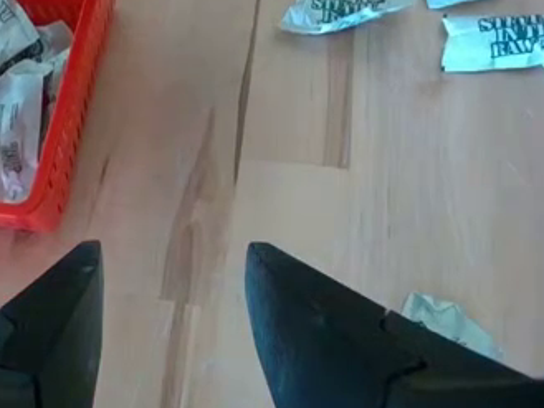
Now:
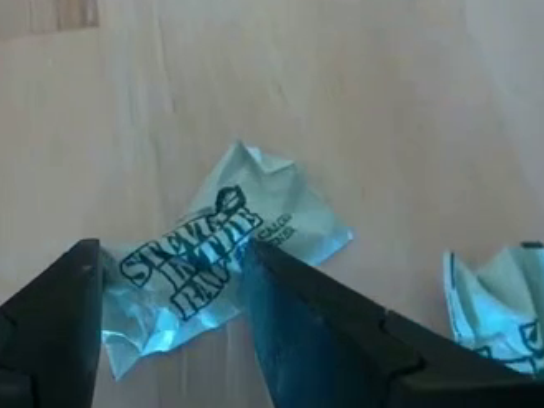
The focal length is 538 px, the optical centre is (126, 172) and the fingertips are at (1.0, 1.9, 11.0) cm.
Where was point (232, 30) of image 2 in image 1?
[437, 193]
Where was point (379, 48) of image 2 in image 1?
[539, 229]
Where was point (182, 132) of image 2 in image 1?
[391, 253]
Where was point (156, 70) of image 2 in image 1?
[381, 207]
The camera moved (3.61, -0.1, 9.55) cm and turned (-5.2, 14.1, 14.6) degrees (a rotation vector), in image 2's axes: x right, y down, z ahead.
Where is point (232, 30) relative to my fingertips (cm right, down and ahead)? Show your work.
Match in image 1: (437, 193)
Lens distortion: small
Without the rotation = (437, 193) rotated by (5.2, -14.1, -14.6) degrees = (272, 89)
Disparity in y = 89 - 30 = 59 px
Pixels from centre = 89 - 172 = -83 px
Depth = (focal length * move down - pixels from centre * move ahead) / disparity = (538 * (-0.1) - (-83) * 9.55) / 59 = (-53.8 - (-792.65)) / 59 = 738.85 / 59 = 12.5 cm
Right of the camera = (x - centre x) * depth / focal length = (232 - 126) * 12.5 / 538 = 2.5 cm
Down from the camera = (y - centre y) * depth / focal length = (30 - 172) * 12.5 / 538 = -3.3 cm
From the fingertips = (right, down, depth) - fingertips = (2.5, -3.3, 12.5) - (1.0, 1.9, 11.0) = (1.5, -5.2, 1.5) cm
Between the fingers? no
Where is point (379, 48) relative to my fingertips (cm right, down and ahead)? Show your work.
Match in image 1: (539, 229)
Lens distortion: small
Without the rotation = (539, 229) rotated by (5.2, -14.1, -14.6) degrees = (356, 100)
Disparity in y = 100 - 48 = 52 px
Pixels from centre = 100 - 172 = -72 px
Depth = (focal length * move down - pixels from centre * move ahead) / disparity = (538 * (-0.1) - (-72) * 9.55) / 52 = (-53.8 - (-687.6)) / 52 = 633.8 / 52 = 12.2 cm
Right of the camera = (x - centre x) * depth / focal length = (379 - 126) * 12.2 / 538 = 5.7 cm
Down from the camera = (y - centre y) * depth / focal length = (48 - 172) * 12.2 / 538 = -2.8 cm
From the fingertips = (right, down, depth) - fingertips = (5.7, -2.8, 12.2) - (1.0, 1.9, 11.0) = (4.7, -4.7, 1.2) cm
Between the fingers? no
